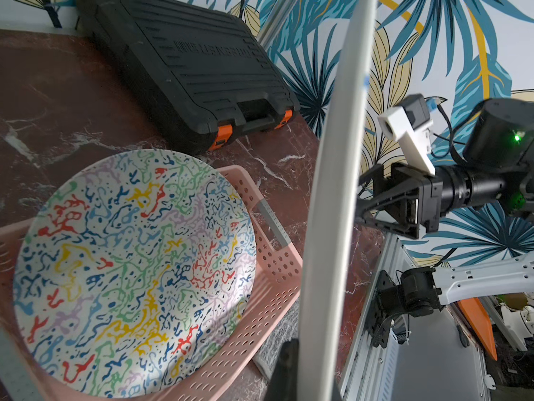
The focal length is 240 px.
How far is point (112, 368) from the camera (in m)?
0.236
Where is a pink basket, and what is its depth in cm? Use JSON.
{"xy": [278, 283], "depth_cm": 41.6}
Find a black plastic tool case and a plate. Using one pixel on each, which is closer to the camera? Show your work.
Black plastic tool case: pixel (206, 83), depth ≈ 42.9 cm
Plate: pixel (135, 270), depth ≈ 25.9 cm
Compare the depths: 25.9 < 42.9
Answer: plate
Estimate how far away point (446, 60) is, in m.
0.602
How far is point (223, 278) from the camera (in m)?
0.348
